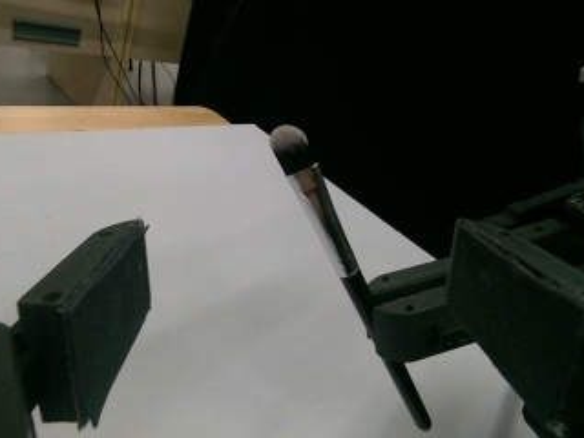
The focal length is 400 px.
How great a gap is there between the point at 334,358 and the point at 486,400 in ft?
0.41

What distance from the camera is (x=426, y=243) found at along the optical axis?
1.22 m

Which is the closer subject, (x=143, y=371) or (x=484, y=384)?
(x=143, y=371)

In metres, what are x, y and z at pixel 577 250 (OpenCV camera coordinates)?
(0.113, 0.013, 0.166)

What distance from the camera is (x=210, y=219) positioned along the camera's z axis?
36.7cm

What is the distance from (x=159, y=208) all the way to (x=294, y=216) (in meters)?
0.15

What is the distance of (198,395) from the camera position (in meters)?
0.22

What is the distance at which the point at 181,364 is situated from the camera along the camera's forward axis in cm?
23.5

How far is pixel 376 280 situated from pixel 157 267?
19.0 cm

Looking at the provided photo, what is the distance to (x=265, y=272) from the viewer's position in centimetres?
33.7

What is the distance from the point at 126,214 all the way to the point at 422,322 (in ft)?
0.87

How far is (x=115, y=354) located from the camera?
75mm

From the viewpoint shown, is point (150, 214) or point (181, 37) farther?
point (181, 37)

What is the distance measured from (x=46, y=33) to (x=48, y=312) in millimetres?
1527

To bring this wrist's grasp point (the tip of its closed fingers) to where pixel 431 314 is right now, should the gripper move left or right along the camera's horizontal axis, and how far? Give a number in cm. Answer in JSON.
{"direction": "right", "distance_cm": 4.7}

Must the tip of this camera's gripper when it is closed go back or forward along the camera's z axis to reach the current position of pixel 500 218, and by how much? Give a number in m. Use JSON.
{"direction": "forward", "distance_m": 0.066}

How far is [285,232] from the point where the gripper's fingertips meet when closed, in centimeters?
28.4

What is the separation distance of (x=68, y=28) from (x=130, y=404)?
1453 millimetres

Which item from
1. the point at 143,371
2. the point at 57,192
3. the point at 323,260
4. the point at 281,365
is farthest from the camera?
the point at 323,260

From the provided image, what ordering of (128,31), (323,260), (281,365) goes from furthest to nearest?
(128,31), (323,260), (281,365)

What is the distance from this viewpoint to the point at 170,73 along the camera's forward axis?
1.82m

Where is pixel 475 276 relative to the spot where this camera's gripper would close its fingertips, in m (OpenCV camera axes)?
(0.040, 0.005, -0.025)

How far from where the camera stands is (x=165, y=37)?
1.56m

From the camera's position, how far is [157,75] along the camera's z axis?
5.819 feet

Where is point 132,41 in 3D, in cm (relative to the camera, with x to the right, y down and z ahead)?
(-61.3, -68.3, 146.4)

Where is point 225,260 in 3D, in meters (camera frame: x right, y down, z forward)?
(-0.056, 0.034, 0.329)

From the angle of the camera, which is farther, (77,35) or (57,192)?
(77,35)
